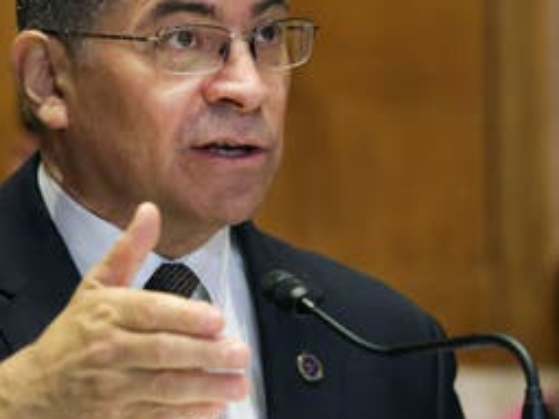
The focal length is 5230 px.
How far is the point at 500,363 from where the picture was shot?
9724 mm

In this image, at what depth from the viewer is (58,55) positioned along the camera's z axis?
5.66 metres

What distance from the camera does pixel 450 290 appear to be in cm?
981

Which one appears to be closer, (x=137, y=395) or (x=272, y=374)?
(x=137, y=395)

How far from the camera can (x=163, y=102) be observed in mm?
5480

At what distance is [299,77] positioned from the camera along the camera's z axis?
9.78m

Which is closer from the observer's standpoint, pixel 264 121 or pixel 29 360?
pixel 29 360

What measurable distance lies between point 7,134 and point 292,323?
3.72 m

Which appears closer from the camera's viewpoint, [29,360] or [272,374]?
[29,360]

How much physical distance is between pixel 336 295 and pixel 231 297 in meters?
0.36

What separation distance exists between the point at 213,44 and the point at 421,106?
435 cm

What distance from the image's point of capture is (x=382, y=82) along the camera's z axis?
983 centimetres

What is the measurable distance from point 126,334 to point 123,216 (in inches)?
70.6

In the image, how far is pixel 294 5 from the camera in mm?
9666

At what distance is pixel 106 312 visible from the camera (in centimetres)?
387

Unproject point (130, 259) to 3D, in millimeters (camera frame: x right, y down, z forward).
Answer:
(-113, 38, 3967)

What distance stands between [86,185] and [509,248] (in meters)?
4.23

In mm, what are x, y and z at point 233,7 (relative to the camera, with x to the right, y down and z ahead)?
(-48, -211, 5476)

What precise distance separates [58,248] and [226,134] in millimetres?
213

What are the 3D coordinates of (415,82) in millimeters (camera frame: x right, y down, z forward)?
(256, -239, 9853)

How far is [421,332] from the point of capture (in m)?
6.00
